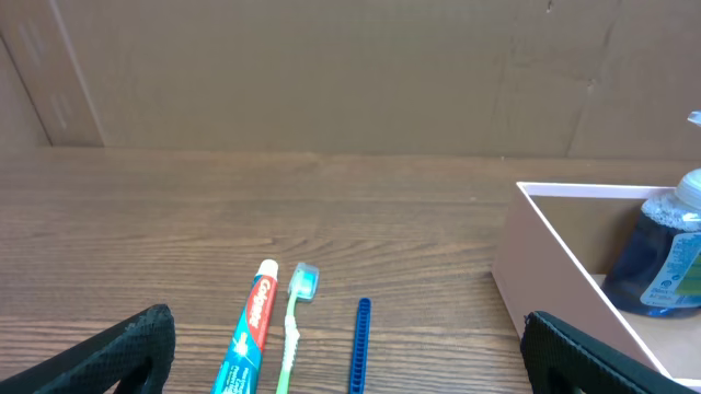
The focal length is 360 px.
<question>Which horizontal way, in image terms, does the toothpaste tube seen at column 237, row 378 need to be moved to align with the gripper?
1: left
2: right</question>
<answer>2</answer>
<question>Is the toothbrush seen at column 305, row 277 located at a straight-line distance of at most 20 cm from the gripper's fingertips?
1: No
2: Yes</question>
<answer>1</answer>
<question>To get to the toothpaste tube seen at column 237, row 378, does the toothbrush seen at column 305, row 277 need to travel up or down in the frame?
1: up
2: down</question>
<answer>2</answer>
